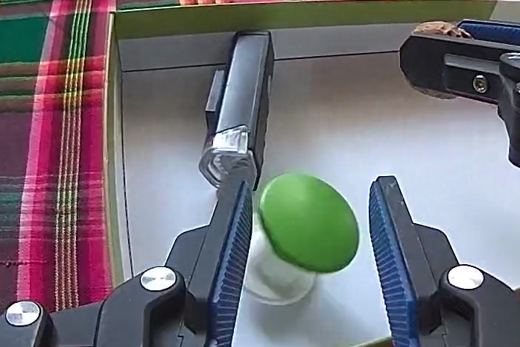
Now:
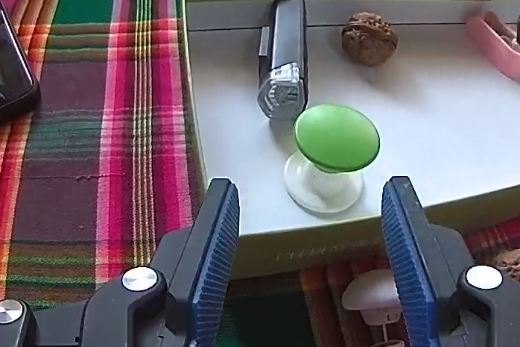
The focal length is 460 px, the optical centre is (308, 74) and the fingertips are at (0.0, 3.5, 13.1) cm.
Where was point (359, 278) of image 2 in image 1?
out of view
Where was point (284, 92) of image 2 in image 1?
[230, 162]
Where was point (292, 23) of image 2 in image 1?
[250, 67]
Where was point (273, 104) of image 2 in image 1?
[219, 174]
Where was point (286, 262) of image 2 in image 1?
out of view
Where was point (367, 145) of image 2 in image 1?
[340, 239]
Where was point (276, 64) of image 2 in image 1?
[222, 126]
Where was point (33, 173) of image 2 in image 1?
out of view
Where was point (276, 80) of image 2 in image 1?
[219, 149]
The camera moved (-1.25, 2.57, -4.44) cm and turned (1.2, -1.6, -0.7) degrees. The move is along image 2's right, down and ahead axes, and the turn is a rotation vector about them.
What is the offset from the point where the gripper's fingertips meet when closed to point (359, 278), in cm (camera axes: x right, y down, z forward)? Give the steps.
In image 1: out of view, so can't triangulate
Estimated depth ≈ 14.8 cm
Right of the camera ≈ 1.8 cm
Down from the camera ≈ 7.1 cm
From the fingertips = (right, down, depth) − fingertips = (1.8, 7.1, 14.8) − (0.0, 3.5, 13.1) = (1.8, 3.6, 1.7) cm
Would the fingertips close on that exact spot? no
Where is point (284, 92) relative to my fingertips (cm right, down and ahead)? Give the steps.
In image 1: (230, 162)
Lens distortion: small
Without the rotation = (230, 162) rotated by (-1.2, 1.6, 0.7) degrees = (242, 171)
Parallax in y = 171 − 92 = 79 px
Pixels from centre = 171 − 74 = 97 px
Depth = (focal length × move down − pixels from centre × move ahead) ÷ parallax = (460 × 2.57 − 97 × (-4.44)) ÷ 79 = (1182.2 − (-430.68)) ÷ 79 = 1612.88 ÷ 79 = 20.4 cm
Right of the camera = (x − centre x) × depth ÷ focal length = (284 − 308) × 20.4 ÷ 460 = -1.1 cm
Down from the camera = (y − centre y) × depth ÷ focal length = (92 − 74) × 20.4 ÷ 460 = 0.8 cm
From the fingertips = (right, down, depth) − fingertips = (-1.1, 0.8, 20.4) − (0.0, 3.5, 13.1) = (-1.1, -2.7, 7.3) cm
Would the fingertips close on that exact spot? no
